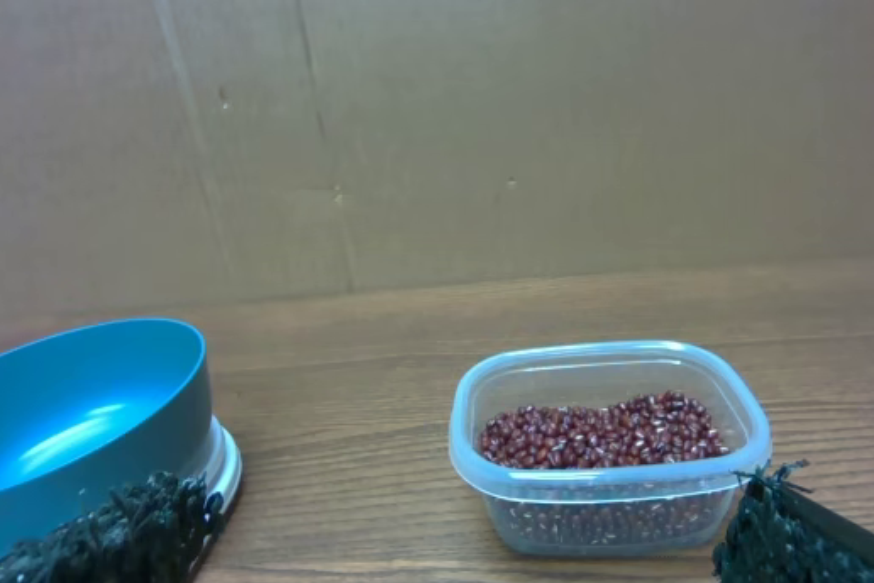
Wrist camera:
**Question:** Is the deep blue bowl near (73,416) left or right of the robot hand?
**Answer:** left

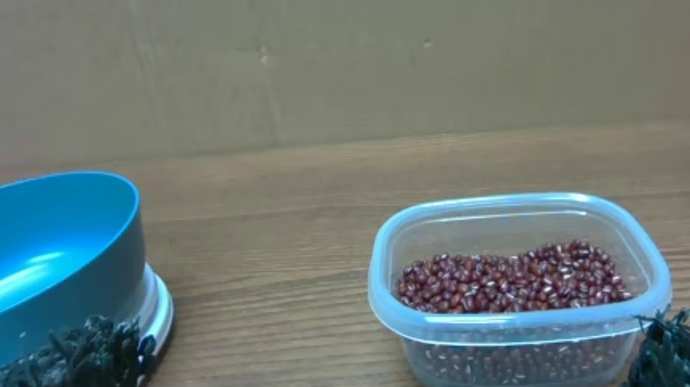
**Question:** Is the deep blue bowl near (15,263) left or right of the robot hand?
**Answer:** left

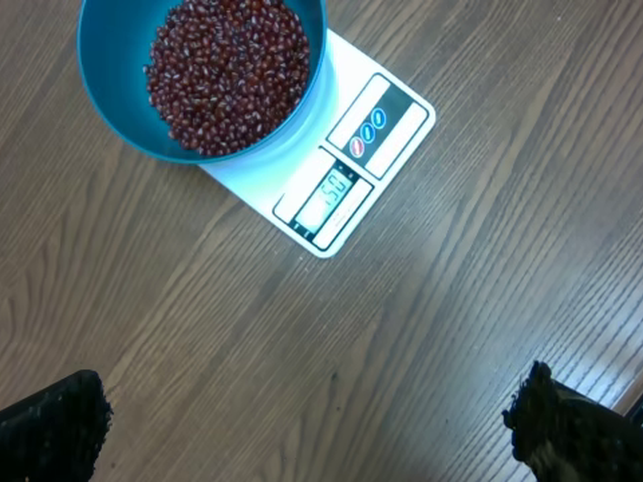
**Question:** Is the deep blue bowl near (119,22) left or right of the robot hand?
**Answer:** left

